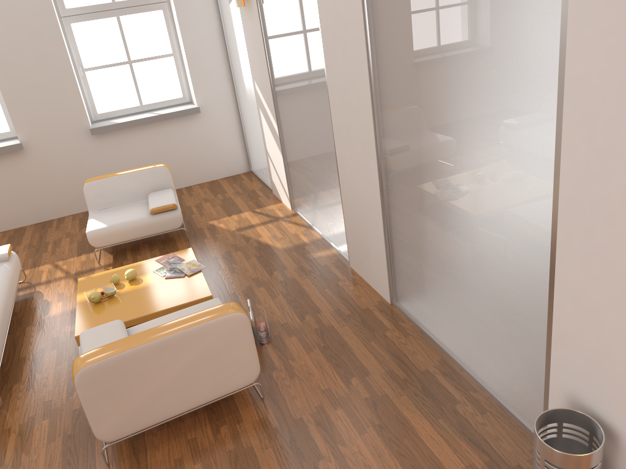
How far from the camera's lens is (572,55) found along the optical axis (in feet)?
5.93

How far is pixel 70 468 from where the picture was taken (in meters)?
2.90

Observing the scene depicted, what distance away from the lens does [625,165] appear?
173 cm

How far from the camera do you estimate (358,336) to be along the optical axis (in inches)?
143

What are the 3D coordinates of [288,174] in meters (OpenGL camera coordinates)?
(-0.25, 0.63, -5.66)

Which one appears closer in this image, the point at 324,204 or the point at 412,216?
the point at 412,216

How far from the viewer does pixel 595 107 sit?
1778mm

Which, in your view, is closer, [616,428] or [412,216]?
[616,428]

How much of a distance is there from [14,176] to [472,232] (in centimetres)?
577

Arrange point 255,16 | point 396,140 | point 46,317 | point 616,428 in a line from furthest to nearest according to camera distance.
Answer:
point 255,16 > point 46,317 > point 396,140 > point 616,428

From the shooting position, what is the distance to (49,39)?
6.09 metres

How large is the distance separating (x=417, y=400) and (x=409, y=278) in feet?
2.73

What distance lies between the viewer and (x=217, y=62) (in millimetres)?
6818

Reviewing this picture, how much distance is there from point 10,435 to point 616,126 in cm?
349

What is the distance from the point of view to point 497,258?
8.37ft

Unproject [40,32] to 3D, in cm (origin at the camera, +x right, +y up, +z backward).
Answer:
(-303, 225, -604)

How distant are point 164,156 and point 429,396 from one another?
5094 mm

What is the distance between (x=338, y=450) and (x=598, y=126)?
1926mm

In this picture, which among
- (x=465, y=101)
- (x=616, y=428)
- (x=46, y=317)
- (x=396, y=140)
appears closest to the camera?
(x=616, y=428)

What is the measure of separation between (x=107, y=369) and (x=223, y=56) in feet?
16.7

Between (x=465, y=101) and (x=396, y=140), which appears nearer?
(x=465, y=101)

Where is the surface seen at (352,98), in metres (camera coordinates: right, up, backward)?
(0.26, 0.90, -3.57)

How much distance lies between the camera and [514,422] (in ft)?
9.05
